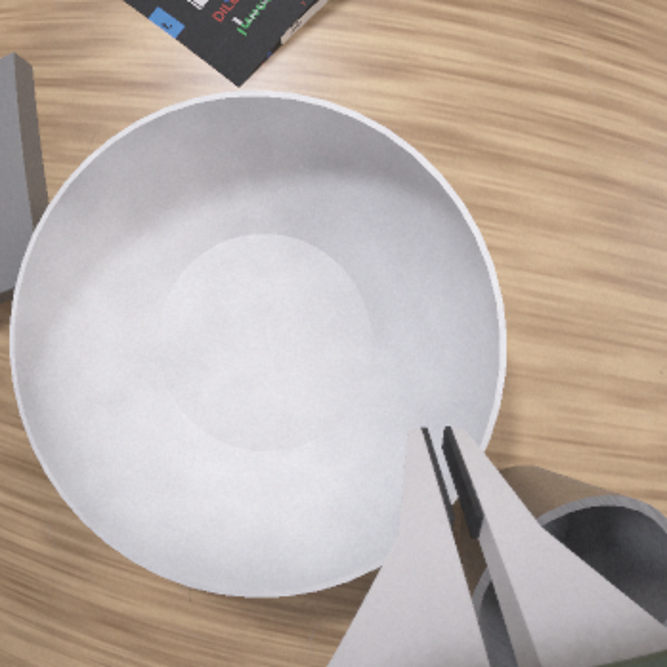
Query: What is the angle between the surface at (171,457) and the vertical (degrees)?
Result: 56 degrees
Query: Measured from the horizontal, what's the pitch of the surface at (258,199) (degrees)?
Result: 31 degrees
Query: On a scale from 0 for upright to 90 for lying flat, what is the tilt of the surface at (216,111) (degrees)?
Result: 9 degrees
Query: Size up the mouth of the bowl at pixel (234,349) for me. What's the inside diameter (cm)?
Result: 16.2 cm
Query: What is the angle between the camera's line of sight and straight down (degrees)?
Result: 3 degrees
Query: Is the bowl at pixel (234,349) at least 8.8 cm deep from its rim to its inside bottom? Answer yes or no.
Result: no
